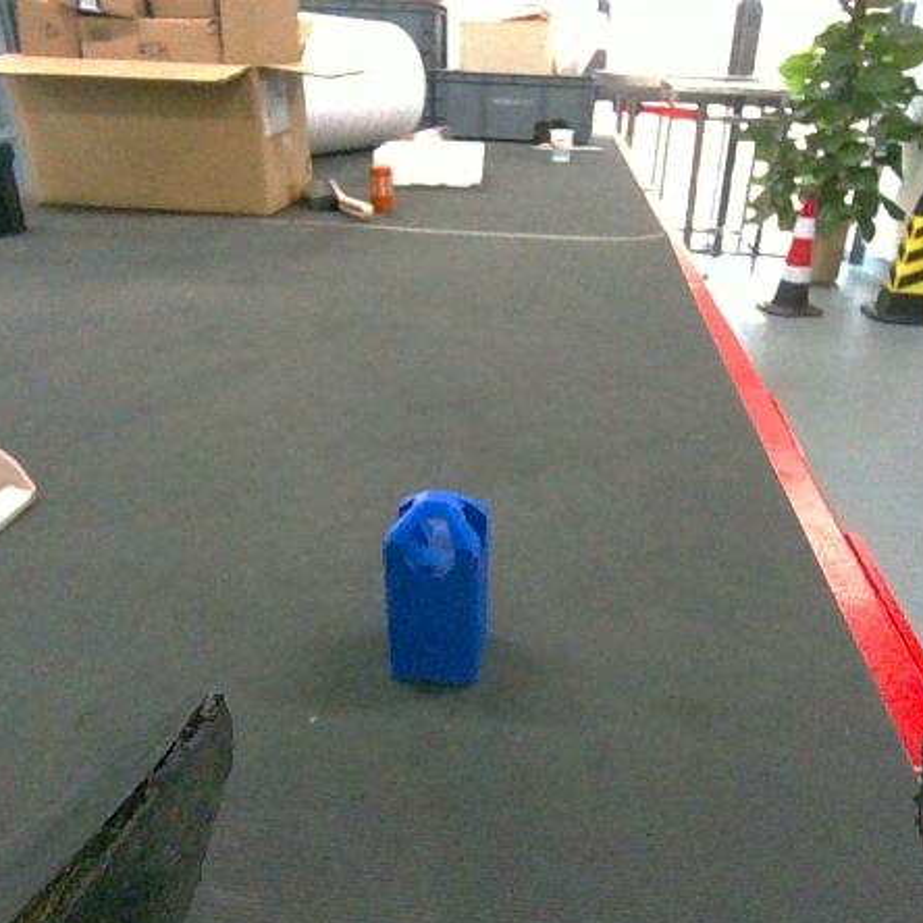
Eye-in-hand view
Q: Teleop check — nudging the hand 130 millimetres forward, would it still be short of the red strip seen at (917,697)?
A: yes
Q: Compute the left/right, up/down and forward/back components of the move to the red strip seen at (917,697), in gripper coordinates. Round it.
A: right 20 centimetres / down 22 centimetres / forward 25 centimetres
